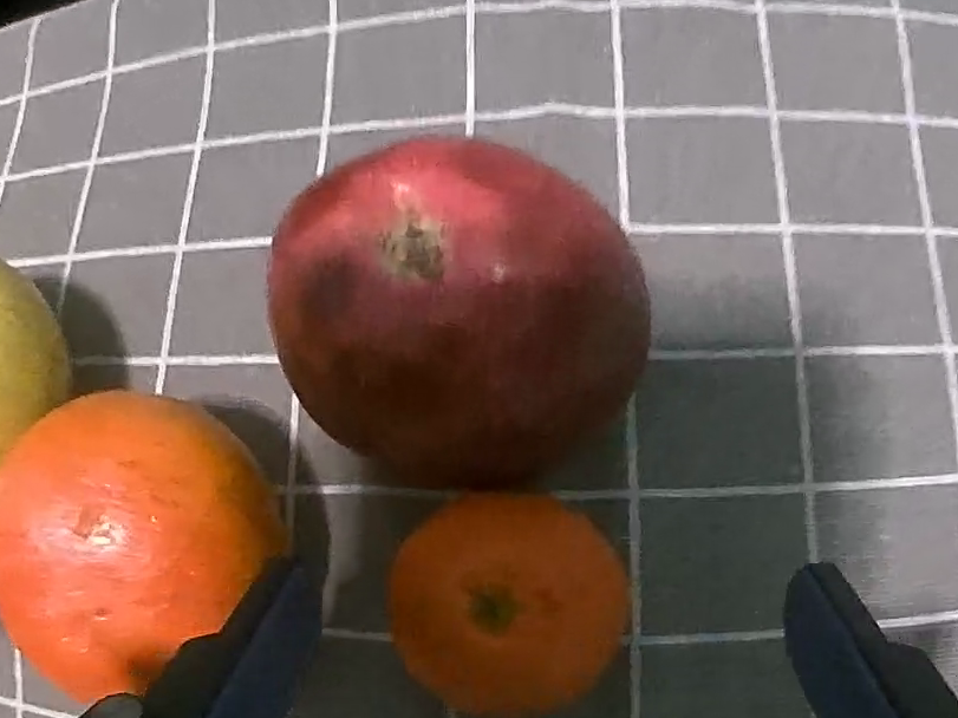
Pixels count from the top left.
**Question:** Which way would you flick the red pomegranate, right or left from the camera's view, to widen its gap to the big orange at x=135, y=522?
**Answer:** Right.

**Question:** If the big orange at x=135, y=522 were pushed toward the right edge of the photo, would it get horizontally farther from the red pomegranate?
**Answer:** No.

